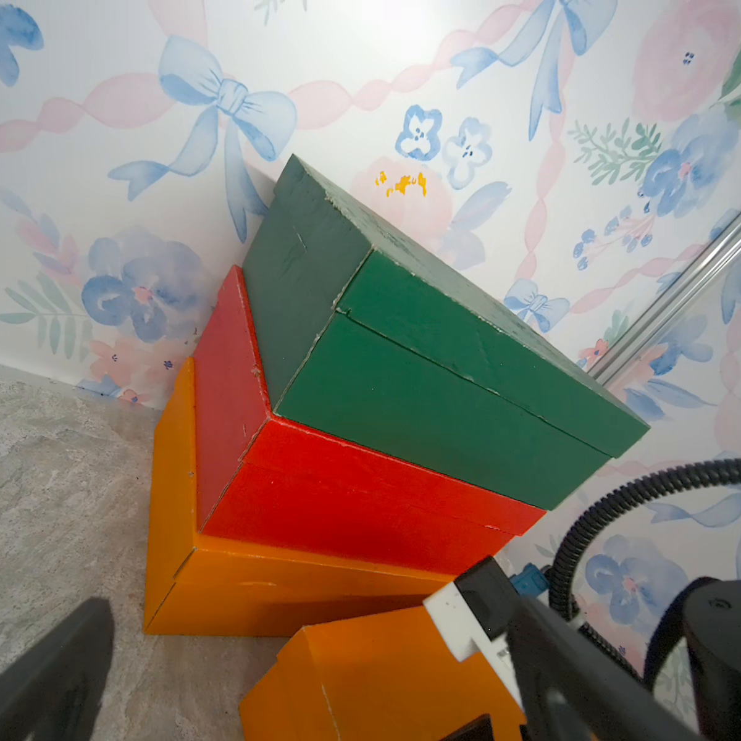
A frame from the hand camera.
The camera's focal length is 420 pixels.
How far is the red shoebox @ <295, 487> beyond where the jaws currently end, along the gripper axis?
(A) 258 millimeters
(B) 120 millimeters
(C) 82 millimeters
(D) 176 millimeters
D
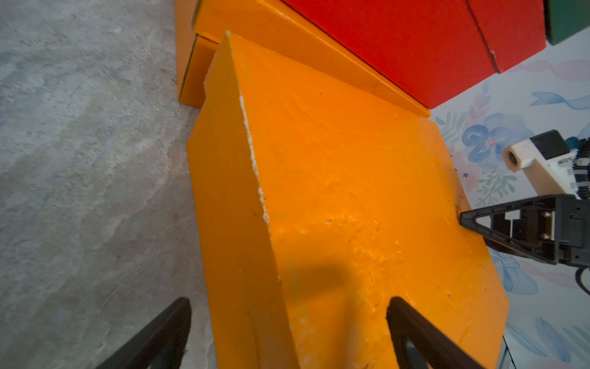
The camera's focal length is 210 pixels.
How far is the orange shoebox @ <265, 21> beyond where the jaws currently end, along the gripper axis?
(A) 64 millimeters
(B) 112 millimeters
B
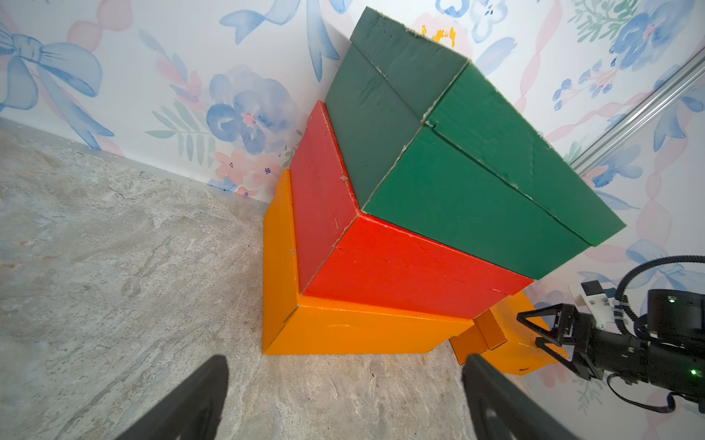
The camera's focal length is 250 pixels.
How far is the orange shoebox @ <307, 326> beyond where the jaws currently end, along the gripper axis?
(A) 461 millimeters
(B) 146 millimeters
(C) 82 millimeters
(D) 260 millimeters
B
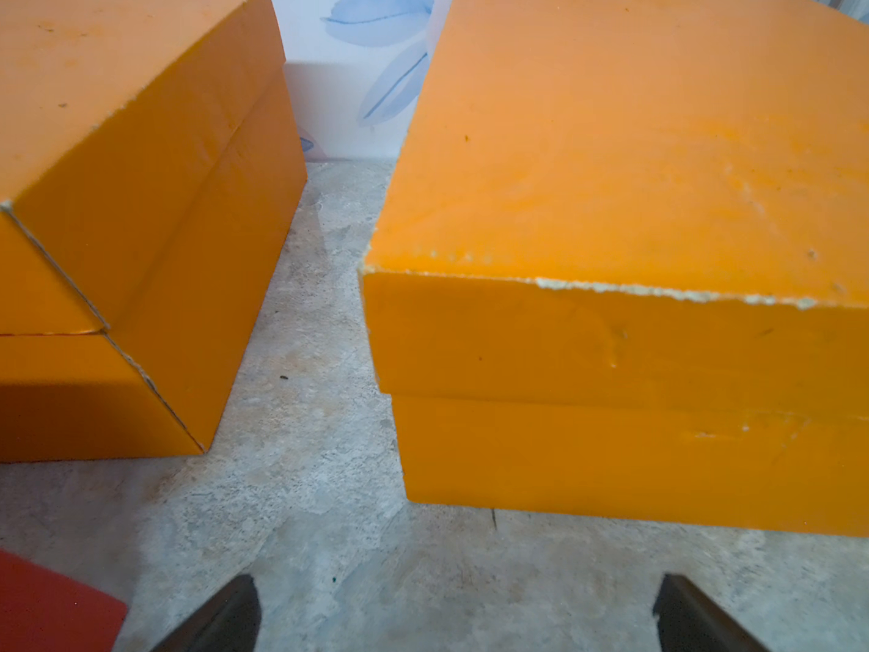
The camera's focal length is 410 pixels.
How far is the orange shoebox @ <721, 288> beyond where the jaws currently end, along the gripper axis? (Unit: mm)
23 millimeters
